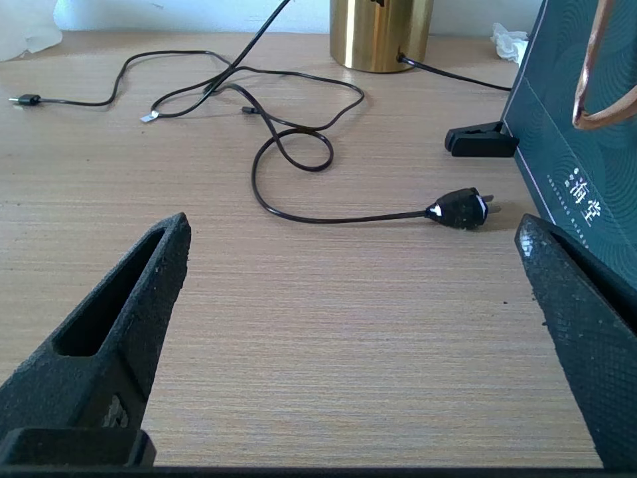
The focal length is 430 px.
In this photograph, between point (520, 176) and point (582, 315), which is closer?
point (582, 315)

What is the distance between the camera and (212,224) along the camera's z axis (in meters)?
0.33

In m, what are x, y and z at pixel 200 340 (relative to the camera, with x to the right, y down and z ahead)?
(-0.073, 0.062, 0.264)

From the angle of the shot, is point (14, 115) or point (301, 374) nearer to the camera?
point (301, 374)

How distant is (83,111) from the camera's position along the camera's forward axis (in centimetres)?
44.4

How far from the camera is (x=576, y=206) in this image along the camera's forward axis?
295mm

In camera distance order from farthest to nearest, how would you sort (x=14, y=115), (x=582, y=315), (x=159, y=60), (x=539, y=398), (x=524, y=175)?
(x=159, y=60) → (x=14, y=115) → (x=524, y=175) → (x=539, y=398) → (x=582, y=315)

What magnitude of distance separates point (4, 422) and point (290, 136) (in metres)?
0.37

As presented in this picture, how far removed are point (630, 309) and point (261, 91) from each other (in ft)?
1.46

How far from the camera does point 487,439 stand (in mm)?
223

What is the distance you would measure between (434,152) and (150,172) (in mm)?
257

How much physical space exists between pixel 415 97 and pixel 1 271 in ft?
1.32

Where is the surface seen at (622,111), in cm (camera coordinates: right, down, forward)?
(14.2, -6.0, 19.7)

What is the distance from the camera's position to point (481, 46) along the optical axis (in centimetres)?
54.0

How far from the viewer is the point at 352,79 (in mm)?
487

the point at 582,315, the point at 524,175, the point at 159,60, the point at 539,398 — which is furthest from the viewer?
the point at 159,60

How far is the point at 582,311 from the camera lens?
0.09 meters

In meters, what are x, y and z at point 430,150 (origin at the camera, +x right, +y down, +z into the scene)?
(0.104, -0.082, 0.395)

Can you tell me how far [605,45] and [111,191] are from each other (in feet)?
1.21

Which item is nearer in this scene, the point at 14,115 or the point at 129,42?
the point at 14,115

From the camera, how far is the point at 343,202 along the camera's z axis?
1.141 ft

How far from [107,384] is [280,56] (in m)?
0.52

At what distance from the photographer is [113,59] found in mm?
523
